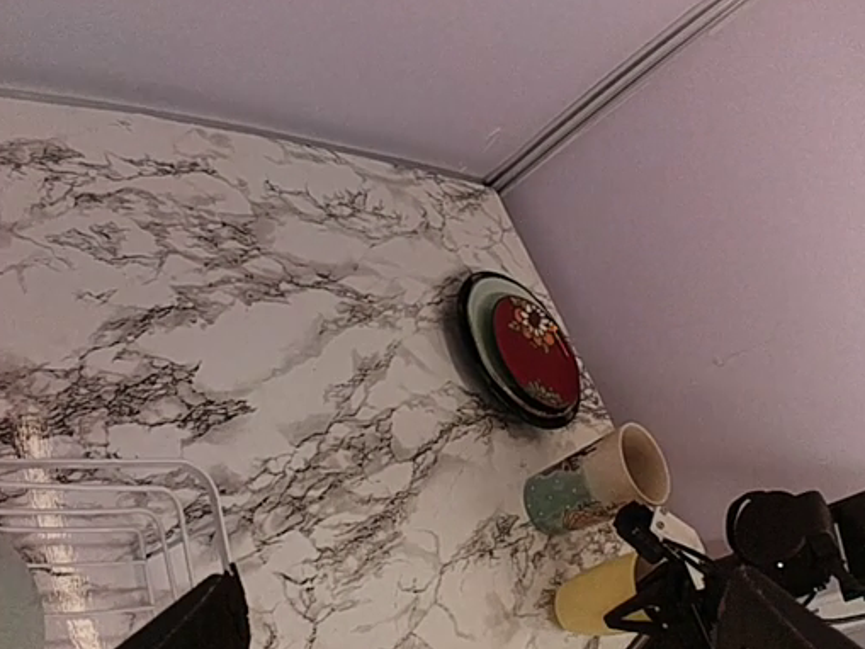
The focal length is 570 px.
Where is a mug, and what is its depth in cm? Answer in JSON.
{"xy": [576, 493], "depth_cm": 55.8}
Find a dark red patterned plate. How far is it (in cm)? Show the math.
Pixel: (531, 345)
Endpoints: (504, 296), (565, 408)
Size in the image = sqrt((565 - 504)^2 + (408 - 296)^2) = 128 px
Actual size ≈ 16.1 cm
Depth = focal length * actual size / size in the image = 570 * 16.1 / 128 = 71.7 cm
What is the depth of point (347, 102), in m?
0.660
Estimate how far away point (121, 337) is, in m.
0.376
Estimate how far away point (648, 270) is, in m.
0.843
